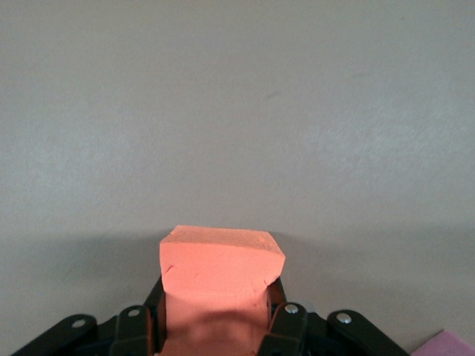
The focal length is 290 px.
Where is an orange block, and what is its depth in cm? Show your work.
Pixel: (218, 271)
Edge pixels: (165, 291), (266, 291)
Size in the image = 266 - 165 = 101 px
Actual size ~ 4.7 cm
Distance from the camera = focal length * actual size / size in the image = 290 * 4.7 / 101 = 13.5 cm
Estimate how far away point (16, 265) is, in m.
0.22
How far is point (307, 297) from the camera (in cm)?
20.4
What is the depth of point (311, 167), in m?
0.21
